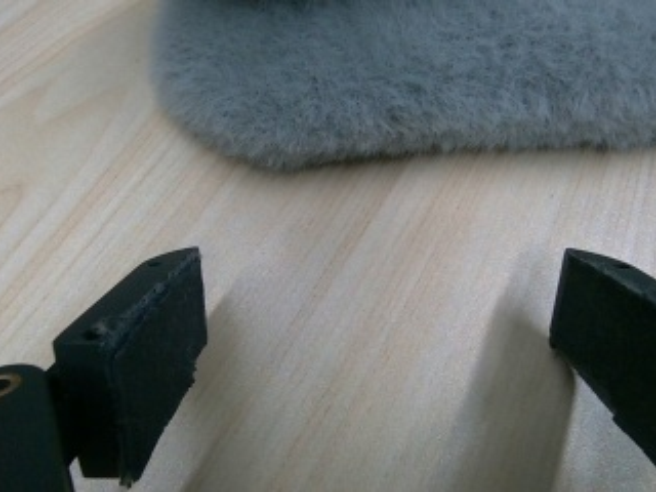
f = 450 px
The nearer to the camera, of the point at (x=78, y=326) and the point at (x=490, y=236), is the point at (x=78, y=326).
Taking depth into account, the point at (x=613, y=21) and the point at (x=19, y=333) are 16.0 centimetres apart.
The range from the camera to the point at (x=31, y=185) is 12.4 centimetres.
Measured from the camera, the point at (x=19, y=333) is 10.6 centimetres away.
A string stretched from the point at (x=29, y=107) to the point at (x=78, y=326) would measure 10.7 centimetres.
